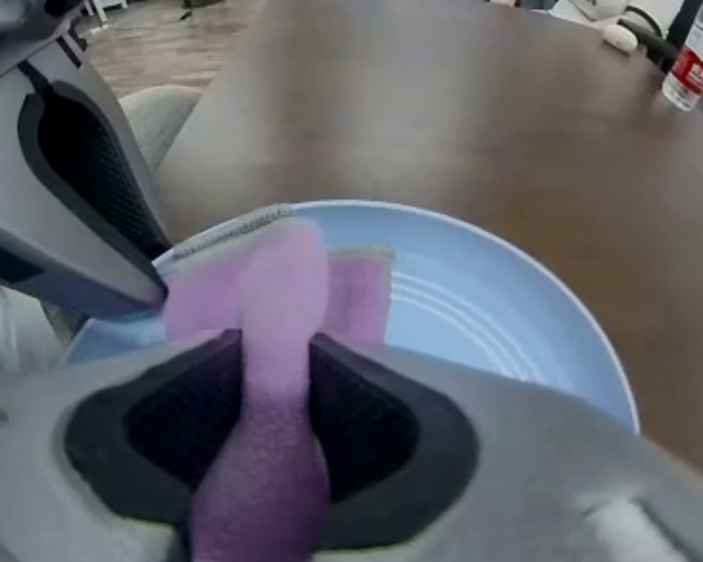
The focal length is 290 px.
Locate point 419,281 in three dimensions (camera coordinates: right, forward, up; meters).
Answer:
(0.032, 0.142, 0.000)

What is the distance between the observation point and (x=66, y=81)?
0.173 feet

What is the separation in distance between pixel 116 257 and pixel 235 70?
0.264 metres

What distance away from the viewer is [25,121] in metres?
0.039

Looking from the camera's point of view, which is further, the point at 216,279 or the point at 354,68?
the point at 354,68

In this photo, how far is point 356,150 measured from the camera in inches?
7.76

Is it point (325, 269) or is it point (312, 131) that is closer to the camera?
point (325, 269)

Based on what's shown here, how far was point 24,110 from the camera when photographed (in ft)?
0.125

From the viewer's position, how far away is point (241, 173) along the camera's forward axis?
0.179m

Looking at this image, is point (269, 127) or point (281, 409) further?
point (269, 127)

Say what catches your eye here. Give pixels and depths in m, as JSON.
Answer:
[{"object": "plate", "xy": [492, 300], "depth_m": 0.141}]

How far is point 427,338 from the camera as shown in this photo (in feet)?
0.470

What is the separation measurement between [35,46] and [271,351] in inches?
5.47

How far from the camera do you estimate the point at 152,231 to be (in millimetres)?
103

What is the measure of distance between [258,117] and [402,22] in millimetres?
290

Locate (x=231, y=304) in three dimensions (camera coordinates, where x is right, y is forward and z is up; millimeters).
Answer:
(-49, 118, -11)

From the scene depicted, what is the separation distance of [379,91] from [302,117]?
81 millimetres

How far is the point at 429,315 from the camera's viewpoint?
0.144 m
